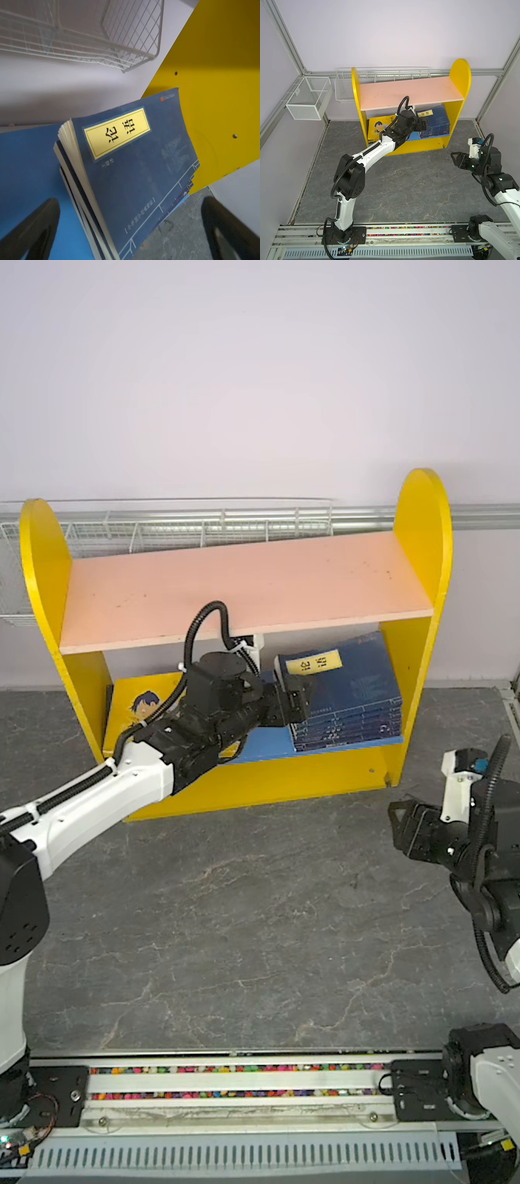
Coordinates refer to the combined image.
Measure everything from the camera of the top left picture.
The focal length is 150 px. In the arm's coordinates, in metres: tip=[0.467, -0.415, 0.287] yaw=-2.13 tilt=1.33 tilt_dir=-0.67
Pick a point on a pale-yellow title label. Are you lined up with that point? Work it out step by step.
Pale-yellow title label: at (116, 132)
Going straight down, the gripper lands at: (81, 249)
Gap right in the image ≈ -0.002 m
Gap up in the image ≈ 0.082 m
Image right, in the arm's axes = (cos(yaw), sin(yaw)) = (cos(-2.13), sin(-2.13)) = (-0.531, -0.848)
Image up, in the arm's axes = (-sin(yaw), cos(yaw)) = (0.848, -0.531)
Move = gap right × image right + gap up × image up = -0.002 × (-0.531, -0.848) + 0.082 × (0.848, -0.531) = (0.071, -0.042) m
Goal = tip + move = (0.467, -0.415) + (0.071, -0.042) = (0.538, -0.457) m
Length of the move = √(0.071² + (-0.042)²) = 0.082 m
Lined up (within 0.02 m)? 0.082 ≥ 0.02, so no
